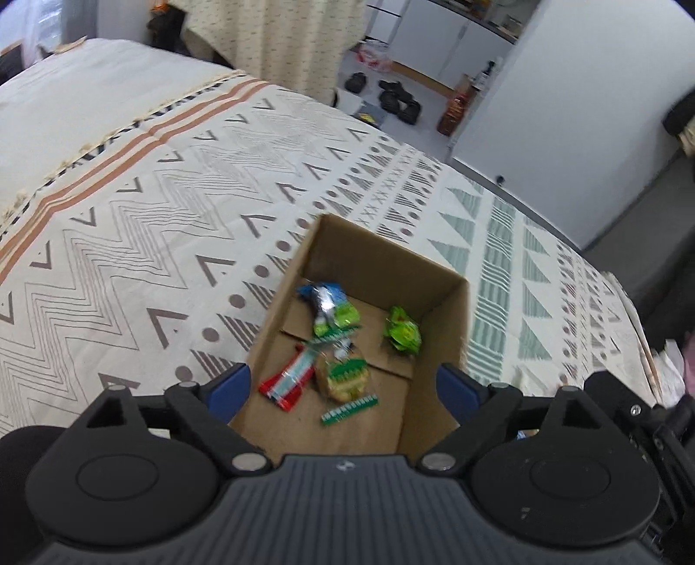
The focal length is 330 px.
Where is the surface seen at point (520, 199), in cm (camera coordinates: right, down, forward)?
(91.3, -46.4, 145.4)

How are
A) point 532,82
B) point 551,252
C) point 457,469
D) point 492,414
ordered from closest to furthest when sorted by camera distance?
point 457,469
point 492,414
point 551,252
point 532,82

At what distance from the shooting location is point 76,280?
0.850 feet

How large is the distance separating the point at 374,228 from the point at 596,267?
1515mm

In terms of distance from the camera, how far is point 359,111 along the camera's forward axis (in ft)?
5.07

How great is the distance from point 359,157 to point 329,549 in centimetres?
56.8

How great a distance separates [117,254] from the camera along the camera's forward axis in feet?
0.96

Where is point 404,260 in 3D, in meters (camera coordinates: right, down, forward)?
(0.054, -0.025, 0.285)

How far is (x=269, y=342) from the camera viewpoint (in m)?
0.25

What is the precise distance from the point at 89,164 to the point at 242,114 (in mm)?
291

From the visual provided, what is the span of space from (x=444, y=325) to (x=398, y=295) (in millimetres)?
56

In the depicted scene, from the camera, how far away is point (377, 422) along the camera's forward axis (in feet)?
0.92

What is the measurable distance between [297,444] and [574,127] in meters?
1.60

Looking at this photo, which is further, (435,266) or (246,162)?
(246,162)

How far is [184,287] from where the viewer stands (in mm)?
299

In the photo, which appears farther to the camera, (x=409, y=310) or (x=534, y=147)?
(x=534, y=147)

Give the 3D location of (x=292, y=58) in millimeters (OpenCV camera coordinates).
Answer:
(-136, -597, 671)

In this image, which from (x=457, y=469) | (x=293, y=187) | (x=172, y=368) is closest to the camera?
(x=457, y=469)

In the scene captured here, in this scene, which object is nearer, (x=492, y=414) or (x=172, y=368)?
(x=492, y=414)

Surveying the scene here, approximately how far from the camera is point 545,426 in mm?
66

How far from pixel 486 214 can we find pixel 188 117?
1.865 feet

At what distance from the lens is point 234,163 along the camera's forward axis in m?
0.43

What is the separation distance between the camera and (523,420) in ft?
0.27
